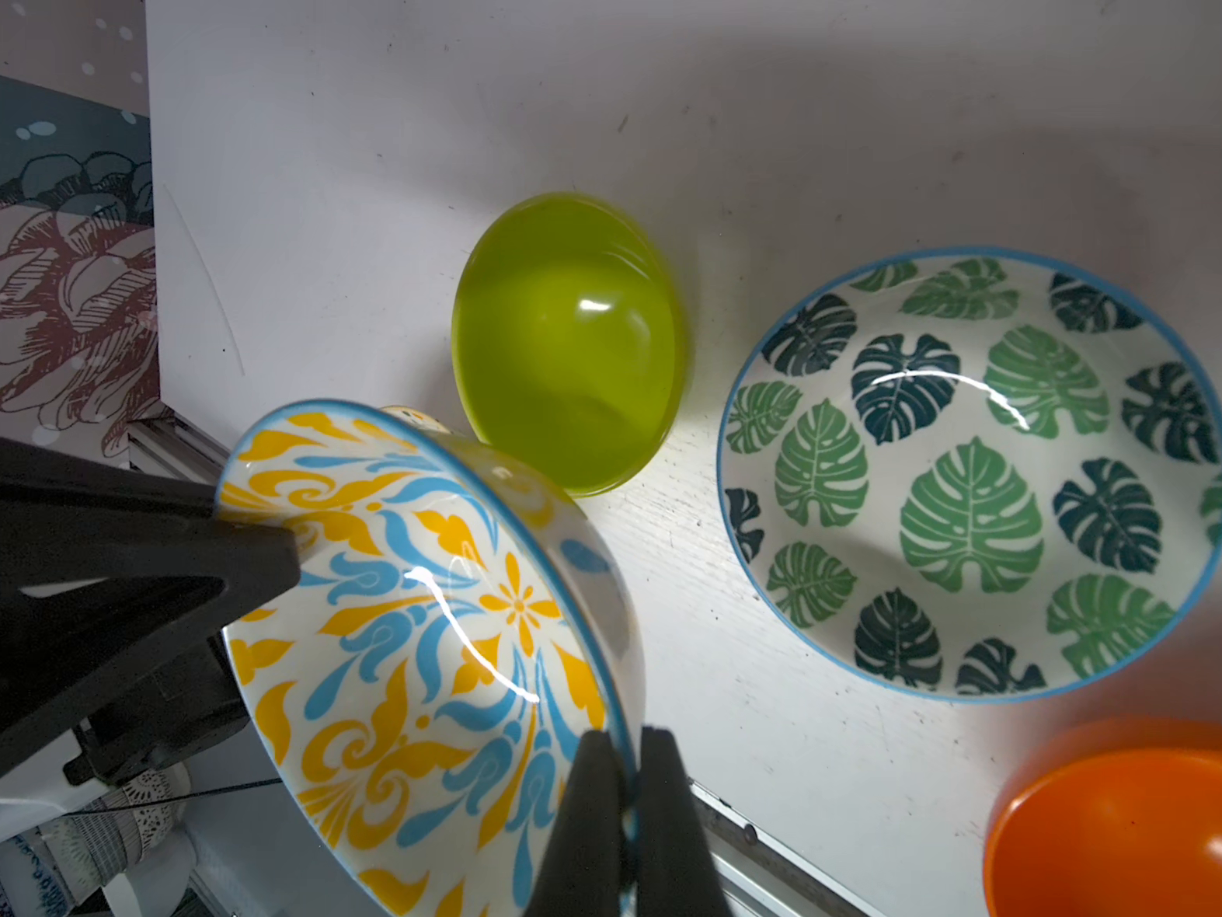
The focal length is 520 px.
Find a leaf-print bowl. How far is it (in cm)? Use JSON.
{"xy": [974, 476], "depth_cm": 17.9}
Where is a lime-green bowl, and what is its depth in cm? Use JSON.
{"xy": [567, 337], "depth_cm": 24.3}
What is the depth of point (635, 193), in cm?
23.7
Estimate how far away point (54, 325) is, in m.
0.447
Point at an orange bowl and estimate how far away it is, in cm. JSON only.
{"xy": [1185, 841], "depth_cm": 17.6}
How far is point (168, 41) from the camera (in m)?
0.377
